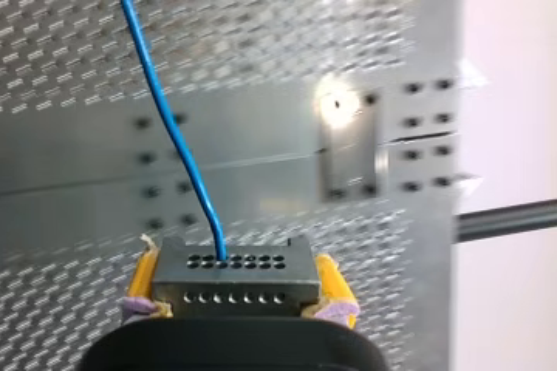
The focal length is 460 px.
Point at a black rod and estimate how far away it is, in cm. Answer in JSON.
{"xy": [531, 217], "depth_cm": 49.2}
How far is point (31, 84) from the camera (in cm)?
38.5
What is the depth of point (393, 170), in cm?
43.5
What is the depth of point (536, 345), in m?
0.524
